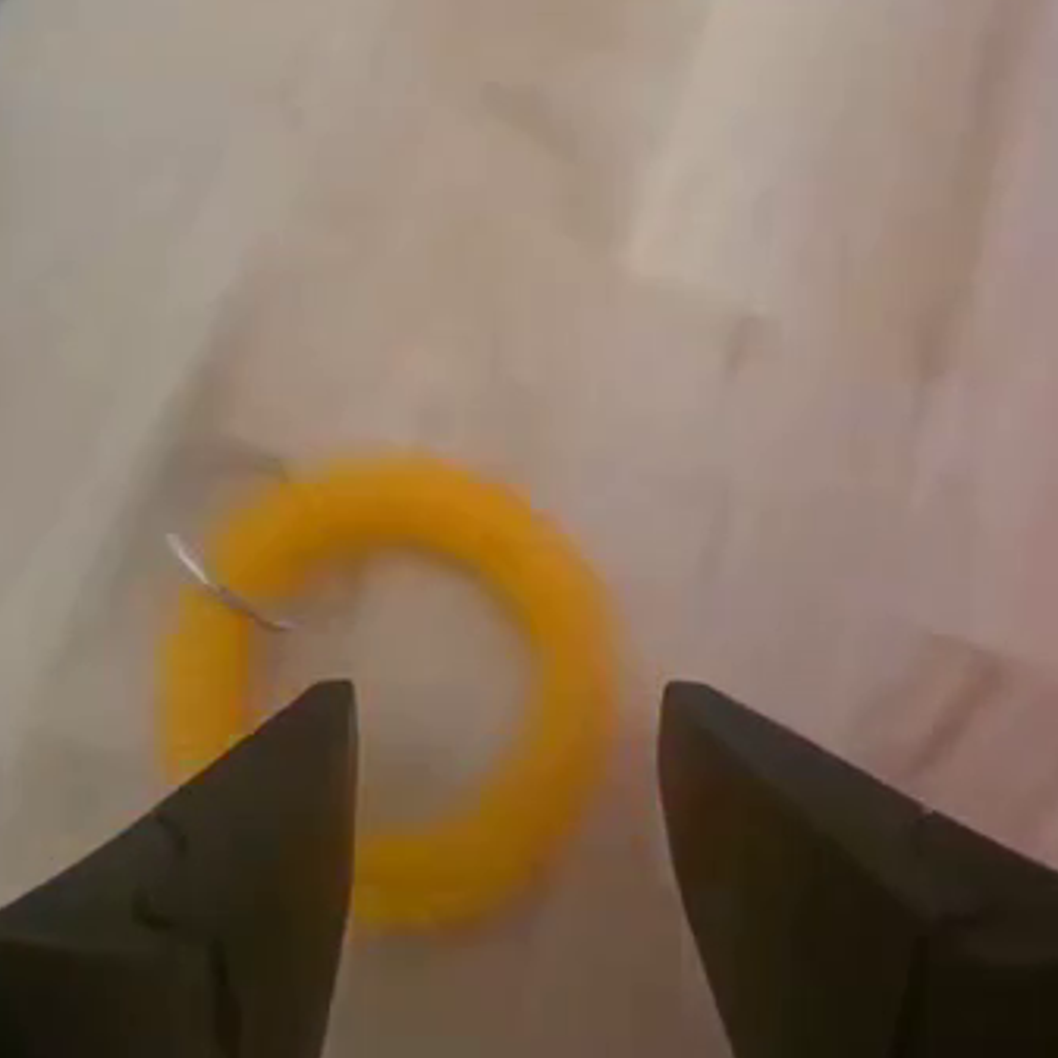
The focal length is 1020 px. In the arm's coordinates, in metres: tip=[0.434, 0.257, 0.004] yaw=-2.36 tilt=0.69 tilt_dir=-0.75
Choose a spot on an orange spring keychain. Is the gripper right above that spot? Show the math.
Orange spring keychain: pixel (381, 689)
Spot straight below the gripper: (515, 735)
Gap right in the picture ≈ -0.016 m
Gap up in the picture ≈ 0.006 m
Picture right, in the arm's axes = (cos(yaw), sin(yaw)) = (cos(-2.36), sin(-2.36)) = (-0.710, -0.704)
Picture up, in the arm's axes = (-sin(yaw), cos(yaw)) = (0.704, -0.710)
Move = gap right × picture right + gap up × picture up = -0.016 × (-0.710, -0.704) + 0.006 × (0.704, -0.710) = (0.016, 0.007) m
New position = tip + move = (0.434, 0.257) + (0.016, 0.007) = (0.450, 0.264) m
Distance to move = √(0.016² + 0.007²) = 0.017 m
Lined up (within 0.02 m)? 0.017 < 0.02, so yes
